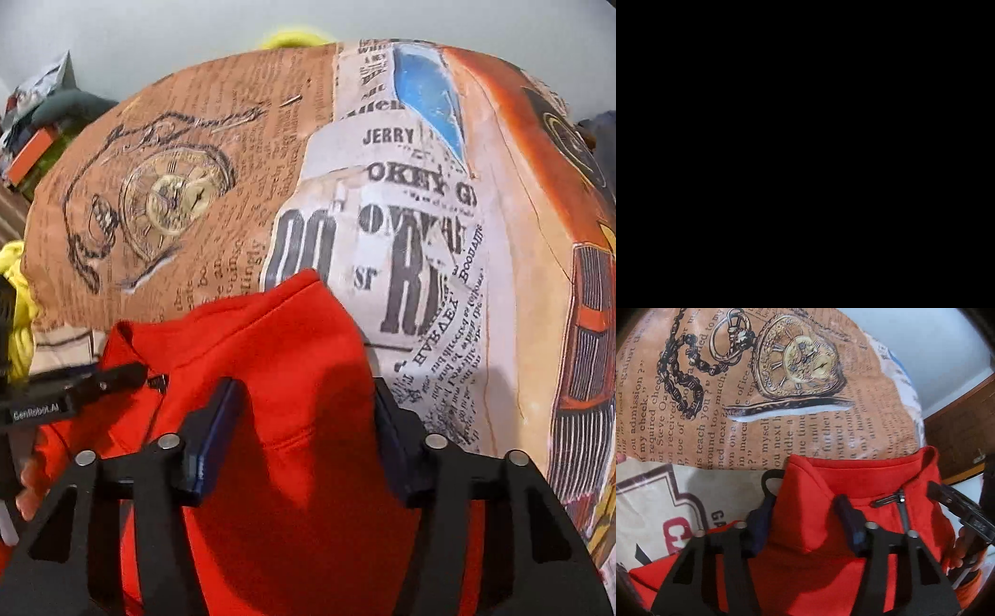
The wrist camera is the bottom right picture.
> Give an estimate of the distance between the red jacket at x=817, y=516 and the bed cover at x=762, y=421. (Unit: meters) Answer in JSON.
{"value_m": 0.080}
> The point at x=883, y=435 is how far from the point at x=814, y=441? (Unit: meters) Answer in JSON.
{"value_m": 0.065}
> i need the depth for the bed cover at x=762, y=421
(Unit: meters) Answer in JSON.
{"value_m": 0.107}
